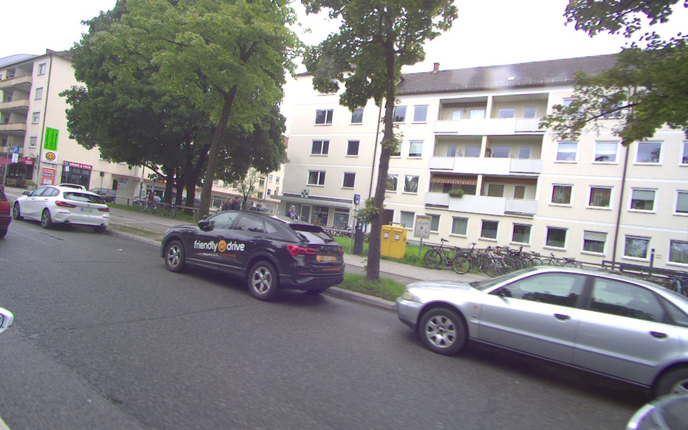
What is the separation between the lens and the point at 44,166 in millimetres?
39858

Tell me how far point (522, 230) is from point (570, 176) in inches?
184

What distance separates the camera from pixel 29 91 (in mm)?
41949

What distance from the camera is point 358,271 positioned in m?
10.8

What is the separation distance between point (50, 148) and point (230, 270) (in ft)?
153

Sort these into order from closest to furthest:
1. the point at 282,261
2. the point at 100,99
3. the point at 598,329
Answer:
1. the point at 598,329
2. the point at 282,261
3. the point at 100,99

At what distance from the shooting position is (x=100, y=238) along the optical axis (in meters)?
11.6

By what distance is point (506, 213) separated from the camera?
2617 centimetres

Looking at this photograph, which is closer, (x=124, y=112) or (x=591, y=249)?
(x=124, y=112)

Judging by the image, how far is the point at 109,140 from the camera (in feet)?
75.3

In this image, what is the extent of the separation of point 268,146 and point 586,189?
2133 centimetres

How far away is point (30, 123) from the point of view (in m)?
41.5

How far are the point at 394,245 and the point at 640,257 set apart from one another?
18.6 m

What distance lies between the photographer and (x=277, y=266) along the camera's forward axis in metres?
6.27

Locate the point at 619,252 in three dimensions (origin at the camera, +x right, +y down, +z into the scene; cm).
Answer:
(1767, 170, 2284)

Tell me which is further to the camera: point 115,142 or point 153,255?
point 115,142

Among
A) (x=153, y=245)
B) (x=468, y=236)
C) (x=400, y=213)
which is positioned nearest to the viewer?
(x=153, y=245)

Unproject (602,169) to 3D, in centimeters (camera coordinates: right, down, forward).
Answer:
(1707, -354, 2351)

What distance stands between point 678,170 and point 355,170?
22.5m

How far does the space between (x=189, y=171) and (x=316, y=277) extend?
67.9ft

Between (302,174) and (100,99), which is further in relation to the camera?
(302,174)

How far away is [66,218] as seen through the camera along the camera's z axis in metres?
11.8

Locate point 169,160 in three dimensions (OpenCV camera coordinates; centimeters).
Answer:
(-1089, -380, 2185)
